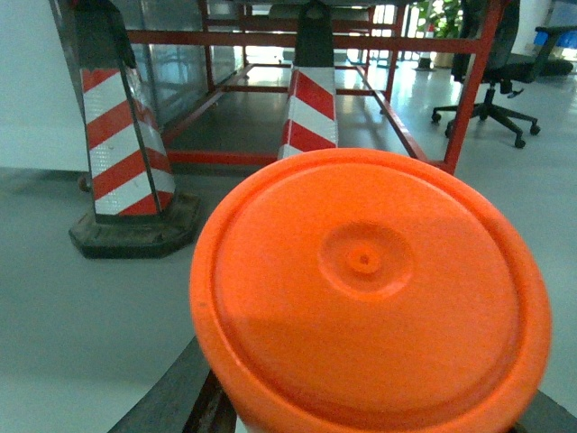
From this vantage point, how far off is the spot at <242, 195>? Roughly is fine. 7 cm.
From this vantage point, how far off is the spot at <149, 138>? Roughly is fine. 103 cm.
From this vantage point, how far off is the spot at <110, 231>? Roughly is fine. 106 cm.
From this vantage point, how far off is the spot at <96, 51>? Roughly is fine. 89 cm.
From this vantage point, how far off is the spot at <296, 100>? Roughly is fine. 97 cm.
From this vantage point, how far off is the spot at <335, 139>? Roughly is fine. 102 cm.
